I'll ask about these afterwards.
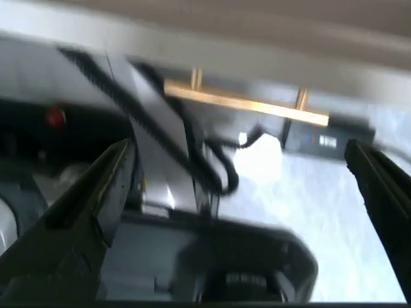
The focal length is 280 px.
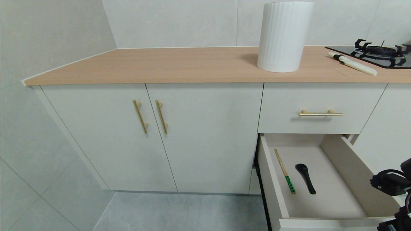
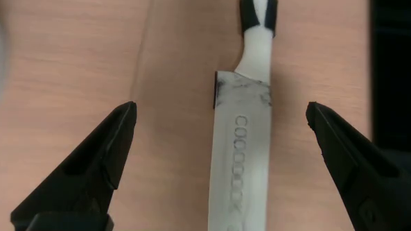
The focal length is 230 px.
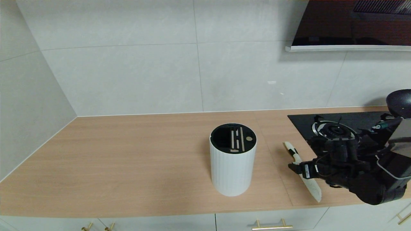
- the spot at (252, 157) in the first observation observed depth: 75.2cm
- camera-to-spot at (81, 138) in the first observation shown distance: 51.2cm
